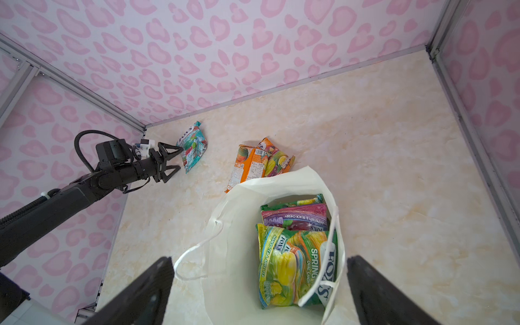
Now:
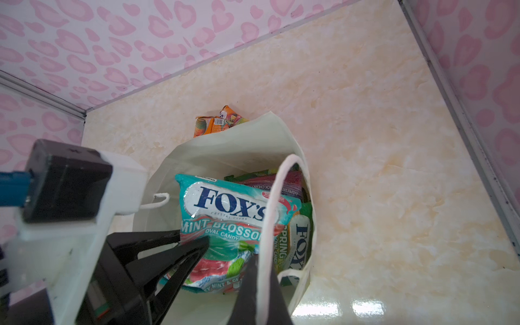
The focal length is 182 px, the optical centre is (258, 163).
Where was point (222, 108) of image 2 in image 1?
[262, 139]
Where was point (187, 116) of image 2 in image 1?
[230, 142]
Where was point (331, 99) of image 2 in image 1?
[361, 143]
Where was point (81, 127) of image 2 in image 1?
[140, 138]
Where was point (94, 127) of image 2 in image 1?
[151, 141]
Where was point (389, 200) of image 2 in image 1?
[412, 245]
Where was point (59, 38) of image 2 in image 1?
[142, 74]
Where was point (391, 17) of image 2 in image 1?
[423, 75]
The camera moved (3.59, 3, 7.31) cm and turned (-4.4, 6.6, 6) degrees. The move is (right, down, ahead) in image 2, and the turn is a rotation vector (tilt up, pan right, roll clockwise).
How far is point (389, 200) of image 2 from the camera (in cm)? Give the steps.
In image 1: (412, 245)
Lens distortion: small
Corrected for the turn = (412, 245) rotated by (4.4, -6.6, -6) degrees = (382, 209)
Disparity in y = 209 - 200 = 9 px, too small to triangulate
Depth ≈ 34.8 cm
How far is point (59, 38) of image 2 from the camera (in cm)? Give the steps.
In image 1: (142, 74)
Lens distortion: small, but non-square pixels can throw off triangulation
Depth ≈ 51.6 cm
